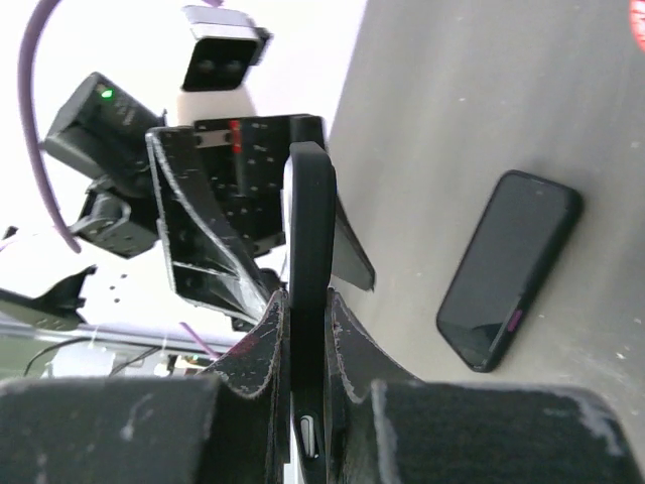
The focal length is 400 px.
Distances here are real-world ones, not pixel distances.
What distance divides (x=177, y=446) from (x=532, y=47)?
0.393 metres

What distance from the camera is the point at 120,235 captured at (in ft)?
1.102

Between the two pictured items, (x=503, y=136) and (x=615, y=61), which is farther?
(x=503, y=136)

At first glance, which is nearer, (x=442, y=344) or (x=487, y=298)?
(x=487, y=298)

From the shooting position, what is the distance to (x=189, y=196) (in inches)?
8.15

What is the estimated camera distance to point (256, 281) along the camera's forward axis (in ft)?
0.659

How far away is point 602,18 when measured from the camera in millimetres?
271

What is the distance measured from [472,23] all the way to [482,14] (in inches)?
0.52

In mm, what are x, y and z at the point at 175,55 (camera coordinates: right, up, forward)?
(-83, 108, 223)

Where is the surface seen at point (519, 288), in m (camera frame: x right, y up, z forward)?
(0.139, -0.031, 0.277)

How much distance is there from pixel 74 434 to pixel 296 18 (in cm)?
84.6

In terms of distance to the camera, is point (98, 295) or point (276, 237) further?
point (98, 295)

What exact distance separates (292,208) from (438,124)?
371mm

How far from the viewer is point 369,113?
62.1cm

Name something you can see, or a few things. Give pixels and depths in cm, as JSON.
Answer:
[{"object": "thin black strip", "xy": [311, 252], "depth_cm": 11.3}]

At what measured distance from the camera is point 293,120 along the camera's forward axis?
26.0 centimetres

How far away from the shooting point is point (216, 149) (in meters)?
0.251

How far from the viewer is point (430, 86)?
46.4 centimetres
